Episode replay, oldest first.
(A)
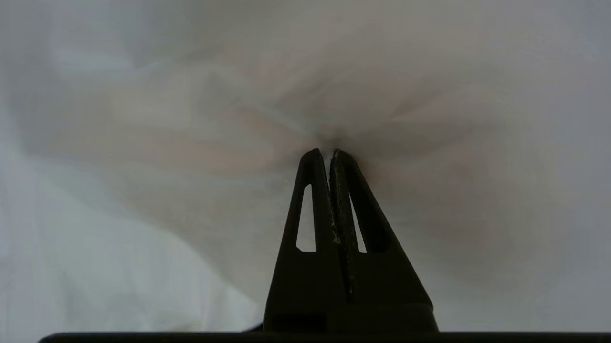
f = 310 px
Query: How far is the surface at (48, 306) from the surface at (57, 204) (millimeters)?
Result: ~155 mm
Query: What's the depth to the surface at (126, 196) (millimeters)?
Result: ~222 mm
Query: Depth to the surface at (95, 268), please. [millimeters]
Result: ~278 mm
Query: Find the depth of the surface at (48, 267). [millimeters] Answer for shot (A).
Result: ~290 mm
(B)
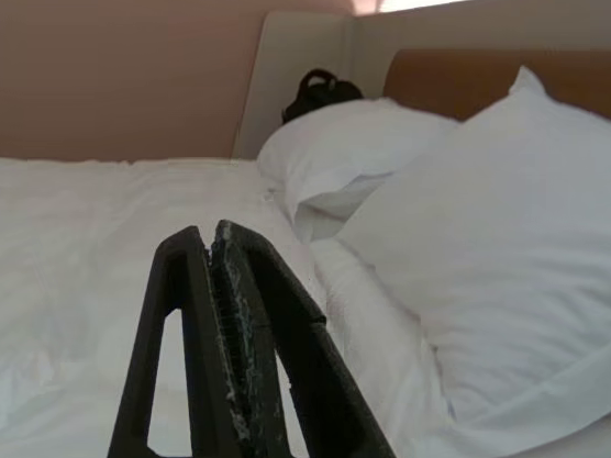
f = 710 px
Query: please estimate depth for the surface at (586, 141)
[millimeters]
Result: ~904 mm
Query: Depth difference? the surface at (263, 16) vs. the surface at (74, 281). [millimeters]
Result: ~1577 mm
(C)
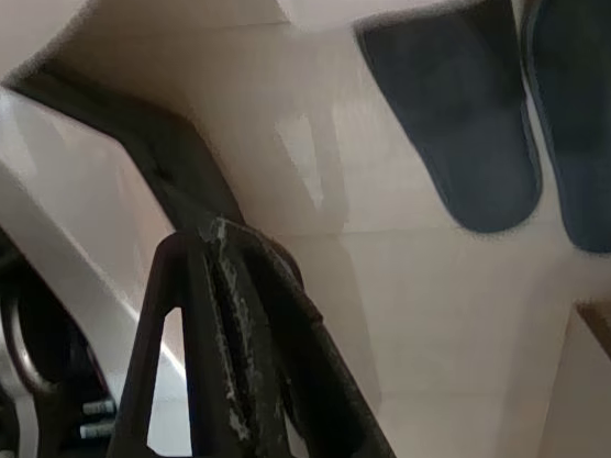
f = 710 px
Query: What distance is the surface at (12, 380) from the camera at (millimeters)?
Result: ~511 mm
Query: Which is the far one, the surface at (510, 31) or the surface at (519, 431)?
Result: the surface at (519, 431)
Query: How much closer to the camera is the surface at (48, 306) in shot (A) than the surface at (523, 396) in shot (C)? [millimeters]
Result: 529 mm
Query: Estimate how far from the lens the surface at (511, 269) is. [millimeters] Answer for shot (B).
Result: ~753 mm
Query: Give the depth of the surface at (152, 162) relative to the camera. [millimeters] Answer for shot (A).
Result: ~201 mm
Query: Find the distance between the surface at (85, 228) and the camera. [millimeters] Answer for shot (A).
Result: ~253 mm
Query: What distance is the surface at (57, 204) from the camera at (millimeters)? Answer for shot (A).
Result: ~242 mm
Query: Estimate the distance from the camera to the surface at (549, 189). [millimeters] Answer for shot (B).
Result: ~836 mm
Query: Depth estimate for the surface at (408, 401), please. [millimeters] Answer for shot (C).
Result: ~846 mm
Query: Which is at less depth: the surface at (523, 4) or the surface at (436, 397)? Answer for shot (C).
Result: the surface at (523, 4)
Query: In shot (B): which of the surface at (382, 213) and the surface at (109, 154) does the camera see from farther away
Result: the surface at (109, 154)
